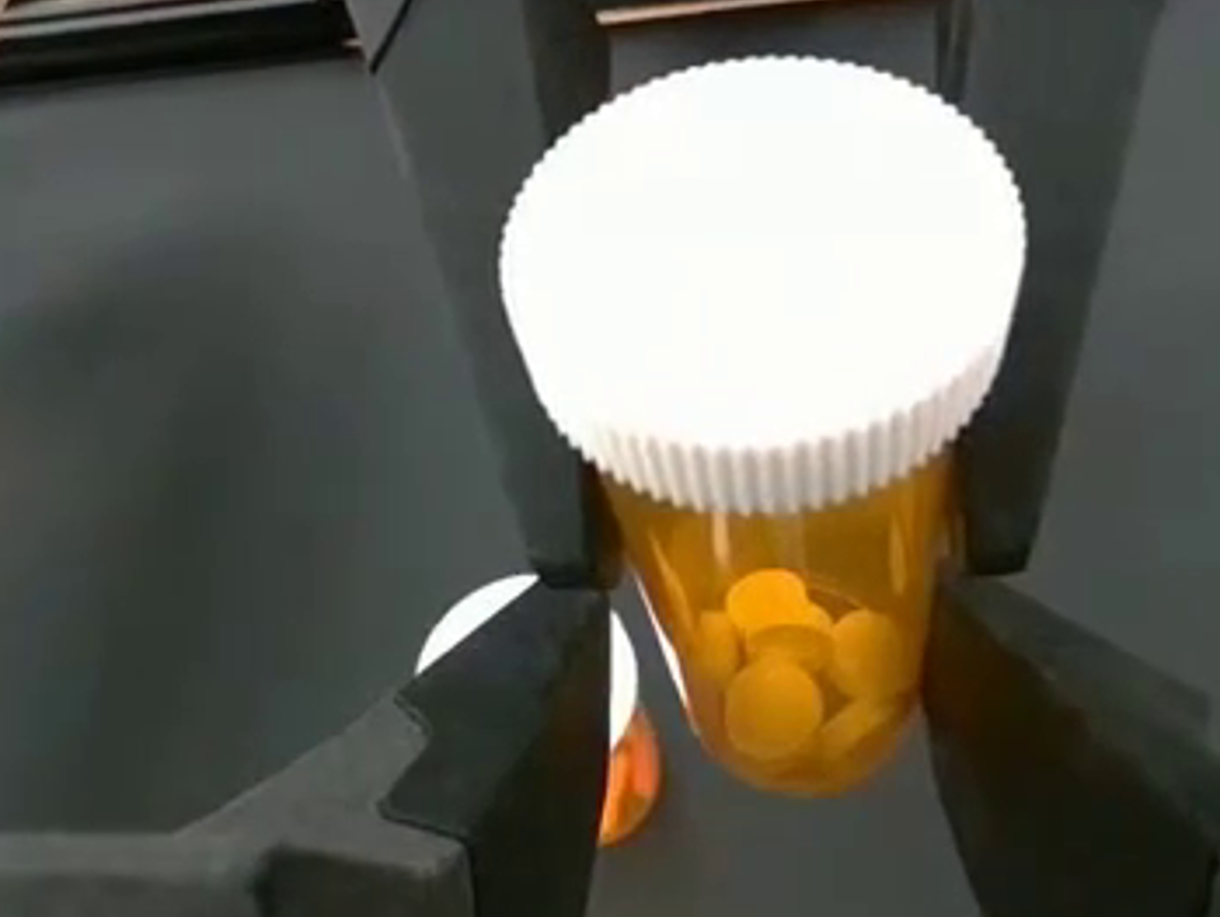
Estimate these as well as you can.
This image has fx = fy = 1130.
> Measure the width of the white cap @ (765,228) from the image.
Approx. 2.7 cm.
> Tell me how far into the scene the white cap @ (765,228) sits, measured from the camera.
Approx. 5.9 cm.
